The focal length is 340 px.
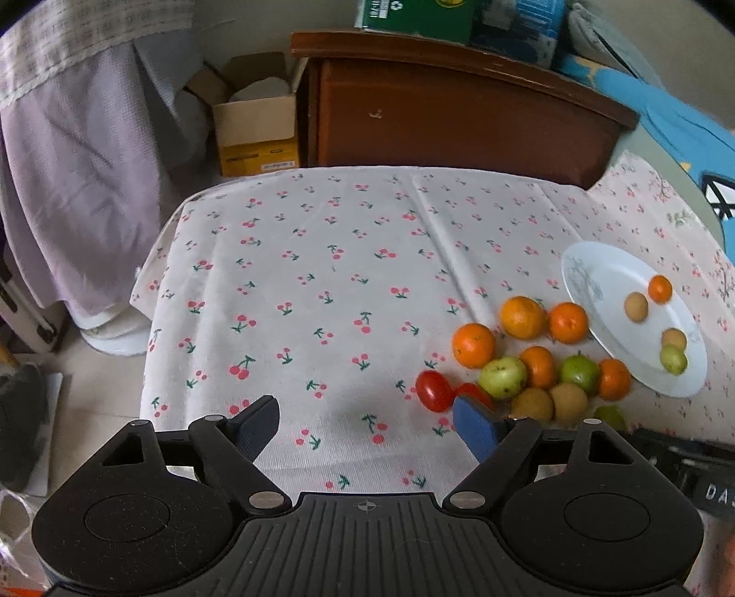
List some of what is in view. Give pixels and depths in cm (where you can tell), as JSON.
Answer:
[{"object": "cherry-print tablecloth", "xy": [299, 285], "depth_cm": 25.8}, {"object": "white plate", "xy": [597, 285], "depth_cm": 29.4}, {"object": "lilac fabric cover", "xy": [82, 174]}, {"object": "open cardboard box", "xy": [257, 123], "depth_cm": 43.3}, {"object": "dark wooden cabinet", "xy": [450, 109], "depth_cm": 34.6}]

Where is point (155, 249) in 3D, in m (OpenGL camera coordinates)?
(-0.249, 0.080, -0.341)

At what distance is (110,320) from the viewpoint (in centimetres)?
50.0

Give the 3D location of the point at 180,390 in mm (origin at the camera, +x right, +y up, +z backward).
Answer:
(-117, -45, -188)

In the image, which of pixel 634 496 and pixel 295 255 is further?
pixel 295 255

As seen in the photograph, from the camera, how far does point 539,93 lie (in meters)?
0.33

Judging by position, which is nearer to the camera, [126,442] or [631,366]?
[126,442]

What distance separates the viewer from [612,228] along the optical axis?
39.1 cm

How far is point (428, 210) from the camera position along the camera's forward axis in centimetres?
34.3

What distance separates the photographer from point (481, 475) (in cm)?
6.9

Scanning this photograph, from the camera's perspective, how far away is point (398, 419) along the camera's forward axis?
0.20 metres

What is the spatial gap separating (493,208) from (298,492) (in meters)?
0.35

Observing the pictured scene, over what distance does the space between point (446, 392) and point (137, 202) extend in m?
0.47

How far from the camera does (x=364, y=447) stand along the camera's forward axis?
0.18 meters

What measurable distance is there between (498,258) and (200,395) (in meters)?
0.27

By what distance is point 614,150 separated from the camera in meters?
0.40

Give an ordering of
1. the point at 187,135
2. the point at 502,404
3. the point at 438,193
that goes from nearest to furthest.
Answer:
the point at 502,404 < the point at 438,193 < the point at 187,135

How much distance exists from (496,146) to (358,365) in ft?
1.17
